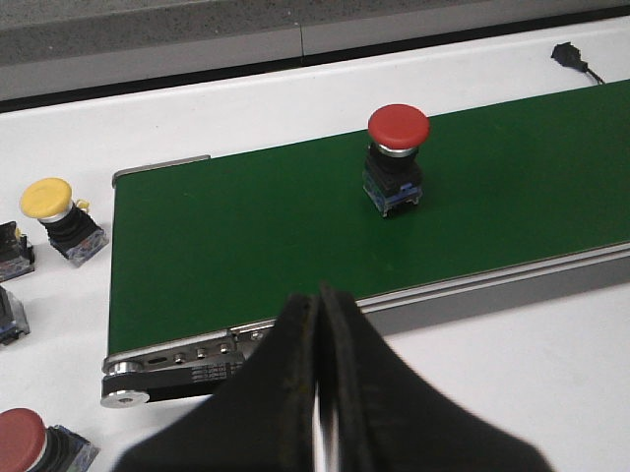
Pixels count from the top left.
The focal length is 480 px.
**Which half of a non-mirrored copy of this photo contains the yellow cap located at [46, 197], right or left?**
left

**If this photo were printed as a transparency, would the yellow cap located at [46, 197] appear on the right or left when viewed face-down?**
right

